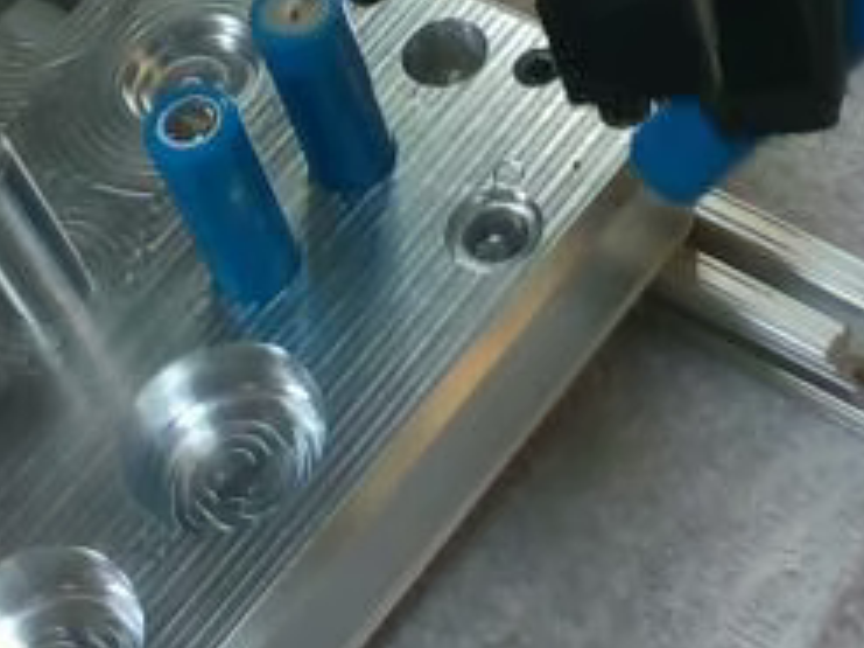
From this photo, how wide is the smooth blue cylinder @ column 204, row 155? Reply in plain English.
Somewhere near 0.018 m.
